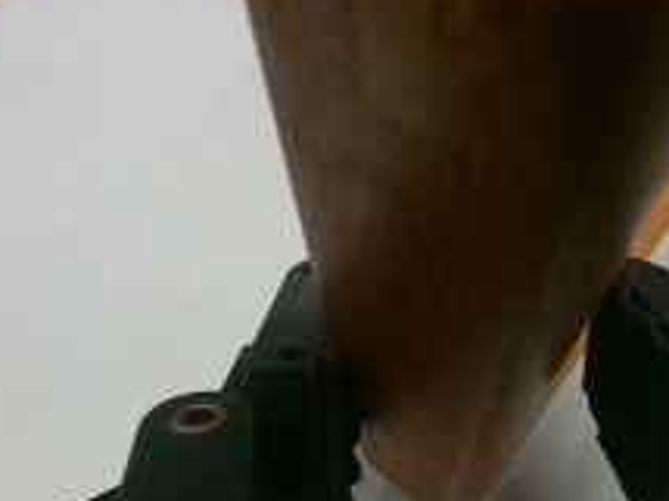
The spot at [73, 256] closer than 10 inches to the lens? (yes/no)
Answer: Yes
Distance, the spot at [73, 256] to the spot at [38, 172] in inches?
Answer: 1.7
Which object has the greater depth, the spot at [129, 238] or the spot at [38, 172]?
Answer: spot at [38, 172]
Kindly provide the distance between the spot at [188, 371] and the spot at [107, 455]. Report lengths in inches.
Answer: 1.0
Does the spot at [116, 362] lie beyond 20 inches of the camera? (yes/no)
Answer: No
